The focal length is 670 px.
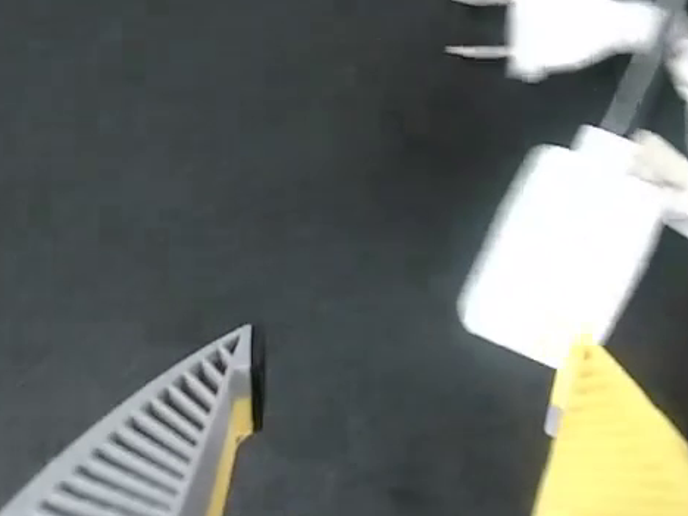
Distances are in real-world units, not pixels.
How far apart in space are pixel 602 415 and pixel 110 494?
65 millimetres

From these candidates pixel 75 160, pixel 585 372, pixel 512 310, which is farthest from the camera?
pixel 75 160

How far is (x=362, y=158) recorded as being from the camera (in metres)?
0.180

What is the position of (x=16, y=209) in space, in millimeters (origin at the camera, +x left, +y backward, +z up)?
(95, -188, 14)

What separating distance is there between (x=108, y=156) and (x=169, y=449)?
11.4 centimetres

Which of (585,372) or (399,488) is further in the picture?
(399,488)

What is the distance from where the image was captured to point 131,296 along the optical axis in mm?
190

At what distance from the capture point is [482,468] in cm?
19.0

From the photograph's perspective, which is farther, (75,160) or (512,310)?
(75,160)

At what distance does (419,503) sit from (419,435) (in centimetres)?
2.0

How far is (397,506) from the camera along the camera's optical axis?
19.4cm

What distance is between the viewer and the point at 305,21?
0.576 feet

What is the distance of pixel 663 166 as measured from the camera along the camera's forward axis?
0.527ft

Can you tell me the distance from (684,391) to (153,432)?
0.480 ft

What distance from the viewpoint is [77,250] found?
18.9 centimetres

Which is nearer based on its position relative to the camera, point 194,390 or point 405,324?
point 194,390

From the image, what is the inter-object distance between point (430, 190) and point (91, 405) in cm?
11.7

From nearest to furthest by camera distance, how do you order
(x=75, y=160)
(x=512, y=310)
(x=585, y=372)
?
(x=585, y=372)
(x=512, y=310)
(x=75, y=160)

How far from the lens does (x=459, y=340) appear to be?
0.609ft

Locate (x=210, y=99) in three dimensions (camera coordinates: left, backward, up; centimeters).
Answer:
(3.6, -18.0, 4.4)

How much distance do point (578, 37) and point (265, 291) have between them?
0.334 feet

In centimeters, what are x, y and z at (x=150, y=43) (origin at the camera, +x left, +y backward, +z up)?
(5.3, -17.9, 5.9)

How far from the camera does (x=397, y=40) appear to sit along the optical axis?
175mm
